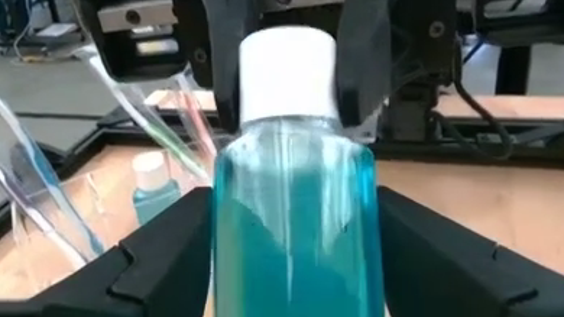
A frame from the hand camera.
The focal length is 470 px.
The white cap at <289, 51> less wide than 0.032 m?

yes

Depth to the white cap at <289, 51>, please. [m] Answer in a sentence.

I'd estimate 0.100 m.

